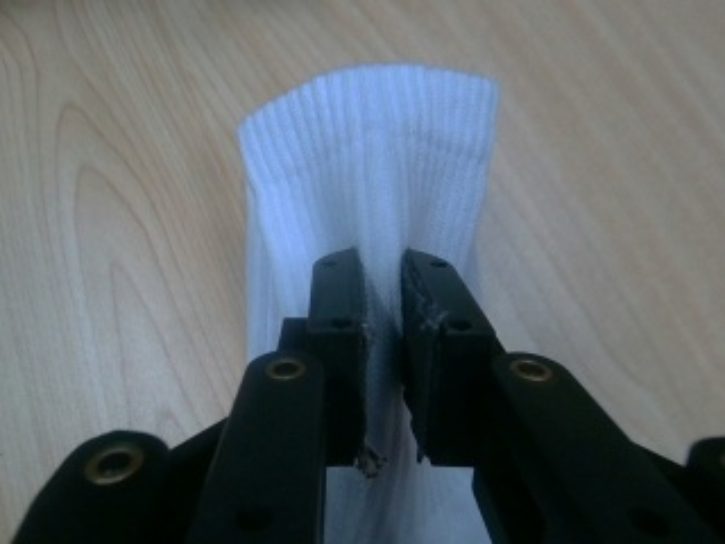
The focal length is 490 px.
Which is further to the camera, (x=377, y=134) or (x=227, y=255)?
(x=227, y=255)

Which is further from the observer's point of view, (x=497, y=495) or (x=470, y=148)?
(x=470, y=148)

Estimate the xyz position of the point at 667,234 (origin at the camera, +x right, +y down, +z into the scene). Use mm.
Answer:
(100, -12, 168)

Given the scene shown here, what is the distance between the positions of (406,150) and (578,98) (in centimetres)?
8.9

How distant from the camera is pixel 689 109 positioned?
186mm

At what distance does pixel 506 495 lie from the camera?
0.068 metres

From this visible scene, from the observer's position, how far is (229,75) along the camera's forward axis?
178 mm

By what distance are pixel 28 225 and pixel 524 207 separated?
0.163m

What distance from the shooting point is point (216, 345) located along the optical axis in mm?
144

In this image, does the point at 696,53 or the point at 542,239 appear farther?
the point at 696,53

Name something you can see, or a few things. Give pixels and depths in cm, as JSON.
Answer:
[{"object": "white ribbed sock", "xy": [372, 159], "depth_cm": 12.6}]

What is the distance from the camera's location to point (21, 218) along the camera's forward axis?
0.153 m

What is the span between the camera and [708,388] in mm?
151

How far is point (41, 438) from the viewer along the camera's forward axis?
5.18 inches

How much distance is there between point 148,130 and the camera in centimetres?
16.8

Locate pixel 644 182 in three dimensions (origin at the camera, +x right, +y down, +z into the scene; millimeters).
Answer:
(96, -31, 174)

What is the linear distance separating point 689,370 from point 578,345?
0.033 meters

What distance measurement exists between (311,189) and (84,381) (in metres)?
0.086
